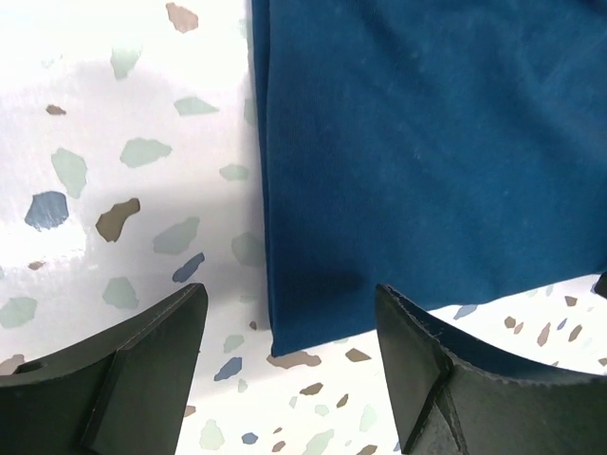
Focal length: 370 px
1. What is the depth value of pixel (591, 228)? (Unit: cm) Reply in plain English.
22.3 cm.
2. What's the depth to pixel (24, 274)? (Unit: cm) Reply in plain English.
The camera is 13.2 cm from pixel (24, 274).
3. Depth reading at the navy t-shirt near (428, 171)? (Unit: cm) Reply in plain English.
17.1 cm, roughly.
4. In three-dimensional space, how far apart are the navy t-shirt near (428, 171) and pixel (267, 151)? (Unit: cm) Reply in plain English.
Estimated: 7.6 cm.
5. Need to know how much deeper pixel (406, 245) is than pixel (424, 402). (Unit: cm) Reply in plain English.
by 9.0 cm
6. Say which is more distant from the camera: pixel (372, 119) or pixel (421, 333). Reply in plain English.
Pixel (372, 119), it's more distant.
